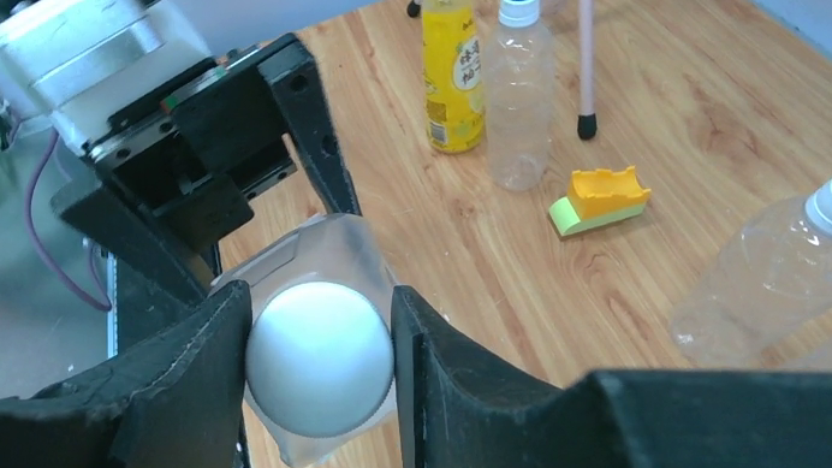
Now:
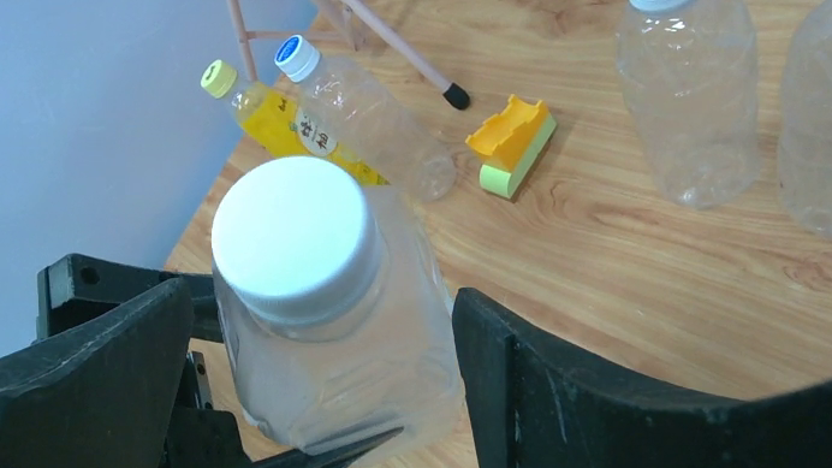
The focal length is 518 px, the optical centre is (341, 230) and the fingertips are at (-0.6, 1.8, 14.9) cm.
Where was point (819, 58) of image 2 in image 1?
out of view
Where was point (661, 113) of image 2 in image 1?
[737, 284]
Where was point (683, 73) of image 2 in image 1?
[783, 277]
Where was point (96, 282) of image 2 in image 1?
[296, 91]
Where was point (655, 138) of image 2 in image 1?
[710, 292]
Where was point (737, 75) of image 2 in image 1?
[811, 305]
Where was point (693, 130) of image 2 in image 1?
[731, 303]
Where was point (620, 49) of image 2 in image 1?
[759, 221]
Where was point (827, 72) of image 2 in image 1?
out of view
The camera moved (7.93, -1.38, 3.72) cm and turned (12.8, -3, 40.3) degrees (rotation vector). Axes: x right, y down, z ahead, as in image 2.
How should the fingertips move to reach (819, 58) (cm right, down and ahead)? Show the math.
Match in image 1: out of view, so can't triangulate
Depth ≈ 21.4 cm
Right of the camera ≈ 20.0 cm
Down from the camera ≈ -7.2 cm
Offset = (right, down, depth) - fingertips = (20.0, -7.2, 21.4) - (-0.6, 1.8, 14.9) = (20.6, -9.0, 6.5) cm
If I closed now, would that point be between the fingertips? no
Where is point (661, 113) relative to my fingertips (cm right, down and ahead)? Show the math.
Match in image 1: (737, 284)
Lens distortion: small
Without the rotation = (737, 284) rotated by (-12.8, 3, -40.3) degrees = (752, 107)
Disparity in x = 752 - 661 = 91 px
Pixels from centre = 752 - 341 = 411 px
Depth = (focal length * move right - pixels from centre * move ahead) / disparity = (518 * 7.93 - 411 * 3.72) / 91 = (4107.74 - 1528.92) / 91 = 2578.82 / 91 = 28.3 cm
Right of the camera ≈ 17.7 cm
Down from the camera ≈ -6.5 cm
Offset = (right, down, depth) - fingertips = (17.7, -6.5, 28.3) - (-0.6, 1.8, 14.9) = (18.3, -8.3, 13.4) cm
If I closed now, would that point be between the fingertips? no
